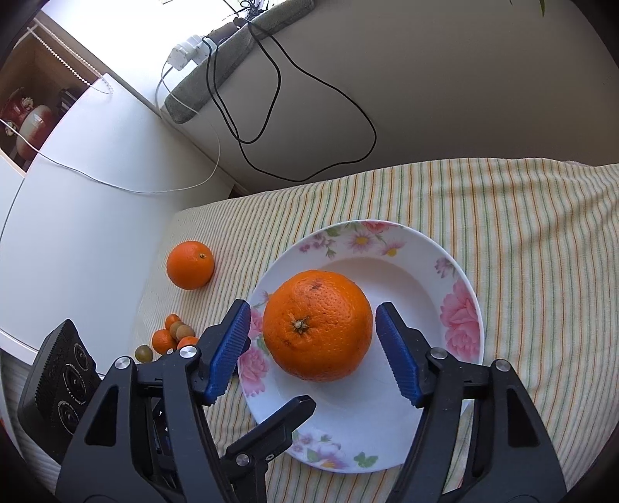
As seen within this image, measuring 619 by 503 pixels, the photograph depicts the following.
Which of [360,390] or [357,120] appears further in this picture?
[357,120]

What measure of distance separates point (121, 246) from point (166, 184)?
18.4 cm

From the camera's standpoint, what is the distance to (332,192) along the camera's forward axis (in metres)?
0.243

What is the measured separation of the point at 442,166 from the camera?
0.184 m

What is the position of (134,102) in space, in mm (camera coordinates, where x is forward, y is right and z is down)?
(380, -420, -342)

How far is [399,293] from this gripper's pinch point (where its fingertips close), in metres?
0.063

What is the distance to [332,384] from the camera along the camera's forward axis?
0.499 feet

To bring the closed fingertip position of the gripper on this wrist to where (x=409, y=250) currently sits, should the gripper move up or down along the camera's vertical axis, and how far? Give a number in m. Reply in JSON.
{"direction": "up", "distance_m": 0.033}

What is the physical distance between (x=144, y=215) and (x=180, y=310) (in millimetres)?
276

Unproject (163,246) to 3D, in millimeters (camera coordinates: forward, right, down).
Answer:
(452, -318, 5)

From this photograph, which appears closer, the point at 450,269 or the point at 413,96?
the point at 450,269

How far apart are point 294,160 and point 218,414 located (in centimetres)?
47.8

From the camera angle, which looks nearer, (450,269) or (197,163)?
(450,269)

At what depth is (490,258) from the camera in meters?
0.132

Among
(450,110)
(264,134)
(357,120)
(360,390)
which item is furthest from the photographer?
(264,134)

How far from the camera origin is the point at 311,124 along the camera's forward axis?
39.5 centimetres

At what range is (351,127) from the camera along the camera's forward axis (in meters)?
0.382

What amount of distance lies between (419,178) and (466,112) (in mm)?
221

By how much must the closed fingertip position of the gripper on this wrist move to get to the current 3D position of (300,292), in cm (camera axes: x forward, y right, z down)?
(0.2, -0.6, -1.0)

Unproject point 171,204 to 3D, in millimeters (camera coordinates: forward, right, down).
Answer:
(500, -330, -95)

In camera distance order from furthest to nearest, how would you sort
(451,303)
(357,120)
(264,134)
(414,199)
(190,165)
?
(190,165) > (264,134) > (357,120) > (414,199) > (451,303)

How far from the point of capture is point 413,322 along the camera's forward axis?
0.453ft

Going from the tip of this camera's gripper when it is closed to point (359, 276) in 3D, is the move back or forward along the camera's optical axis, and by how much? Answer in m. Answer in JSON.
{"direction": "forward", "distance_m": 0.042}

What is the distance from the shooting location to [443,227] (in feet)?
0.536

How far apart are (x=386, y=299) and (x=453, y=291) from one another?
0.166 feet

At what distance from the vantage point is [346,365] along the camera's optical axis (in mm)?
116

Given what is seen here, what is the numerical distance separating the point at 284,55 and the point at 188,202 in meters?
0.414
